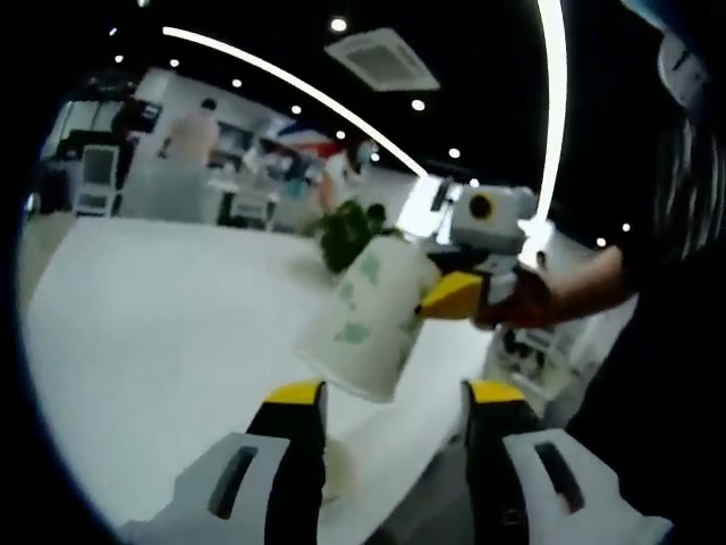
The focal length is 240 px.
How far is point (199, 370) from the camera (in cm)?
27.2
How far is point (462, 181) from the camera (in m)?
5.606
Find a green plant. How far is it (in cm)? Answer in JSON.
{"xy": [349, 234], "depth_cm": 75.3}
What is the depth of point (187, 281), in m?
0.455
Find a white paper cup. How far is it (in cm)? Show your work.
Location: (364, 319)
Opposite edges: (338, 384), (405, 240)
Size in the image = √((405 − 338)² + (384 − 240)²) = 159 px
Real size ≈ 8.3 cm
Distance from the camera = focal length × real size ÷ size in the image = 240 × 8.3 ÷ 159 = 12.5 cm
